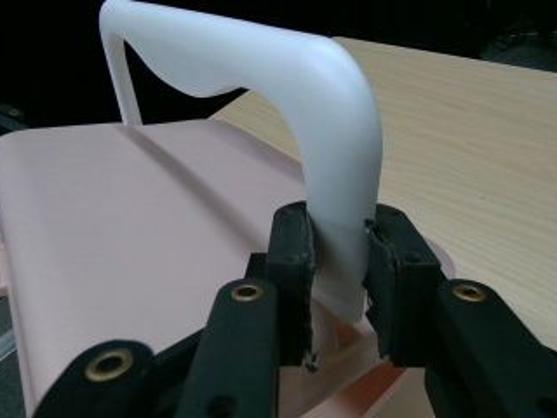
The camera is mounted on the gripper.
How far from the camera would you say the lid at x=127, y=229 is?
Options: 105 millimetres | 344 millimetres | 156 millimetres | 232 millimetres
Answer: 156 millimetres
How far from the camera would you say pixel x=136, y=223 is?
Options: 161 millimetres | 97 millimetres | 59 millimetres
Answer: 161 millimetres
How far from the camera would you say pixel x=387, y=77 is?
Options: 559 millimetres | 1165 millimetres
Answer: 559 millimetres
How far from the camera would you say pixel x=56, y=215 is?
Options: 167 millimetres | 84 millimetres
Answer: 167 millimetres
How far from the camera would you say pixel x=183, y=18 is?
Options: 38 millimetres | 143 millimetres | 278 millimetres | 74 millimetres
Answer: 143 millimetres
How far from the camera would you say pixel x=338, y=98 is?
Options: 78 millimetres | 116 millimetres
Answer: 78 millimetres
